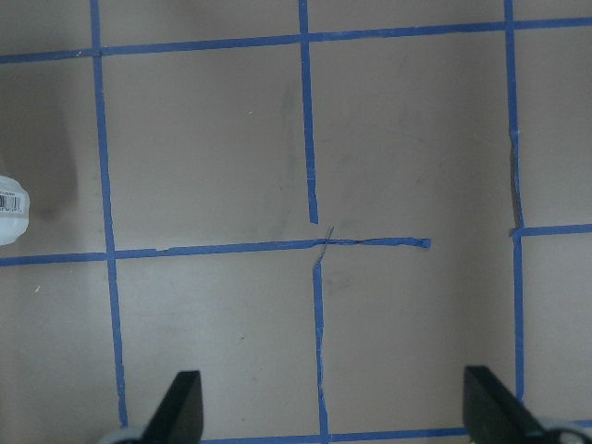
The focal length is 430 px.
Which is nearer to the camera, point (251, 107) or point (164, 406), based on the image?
point (164, 406)

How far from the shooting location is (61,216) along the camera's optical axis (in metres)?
0.51

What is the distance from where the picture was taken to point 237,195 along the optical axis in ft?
1.66

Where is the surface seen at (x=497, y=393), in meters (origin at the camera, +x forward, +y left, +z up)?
(0.124, -0.058, -0.049)

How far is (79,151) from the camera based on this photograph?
50.4 cm

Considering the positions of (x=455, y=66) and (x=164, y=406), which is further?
(x=455, y=66)

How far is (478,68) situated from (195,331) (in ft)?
1.49

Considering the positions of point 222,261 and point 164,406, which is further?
point 222,261

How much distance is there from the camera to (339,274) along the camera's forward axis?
0.51m

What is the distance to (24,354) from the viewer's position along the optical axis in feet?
1.71

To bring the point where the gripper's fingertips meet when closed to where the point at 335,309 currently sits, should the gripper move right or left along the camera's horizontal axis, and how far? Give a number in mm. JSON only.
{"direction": "right", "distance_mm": 33}

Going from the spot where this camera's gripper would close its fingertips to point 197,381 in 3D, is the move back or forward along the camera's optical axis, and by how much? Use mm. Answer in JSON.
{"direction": "back", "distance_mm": 19}

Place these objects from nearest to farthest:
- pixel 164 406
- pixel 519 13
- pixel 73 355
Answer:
pixel 164 406 < pixel 519 13 < pixel 73 355

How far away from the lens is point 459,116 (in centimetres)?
49.7

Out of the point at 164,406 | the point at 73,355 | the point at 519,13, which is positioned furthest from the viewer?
the point at 73,355

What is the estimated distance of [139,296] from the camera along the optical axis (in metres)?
0.52

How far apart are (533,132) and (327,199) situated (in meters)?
0.25

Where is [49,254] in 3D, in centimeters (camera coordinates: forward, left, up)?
(51.2, 29.6, -3.8)

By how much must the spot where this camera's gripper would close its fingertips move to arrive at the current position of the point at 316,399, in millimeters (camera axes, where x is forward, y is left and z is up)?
(361, -12, -156)

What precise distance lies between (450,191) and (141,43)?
0.40 meters

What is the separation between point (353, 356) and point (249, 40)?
1.285 ft

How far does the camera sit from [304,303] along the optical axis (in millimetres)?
514

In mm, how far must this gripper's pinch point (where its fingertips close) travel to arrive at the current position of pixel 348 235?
353

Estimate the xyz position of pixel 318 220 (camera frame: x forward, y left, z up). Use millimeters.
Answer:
(507, -25, 3)

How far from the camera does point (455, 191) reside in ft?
1.65

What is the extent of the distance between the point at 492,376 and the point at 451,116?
0.42m

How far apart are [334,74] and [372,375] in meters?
0.36
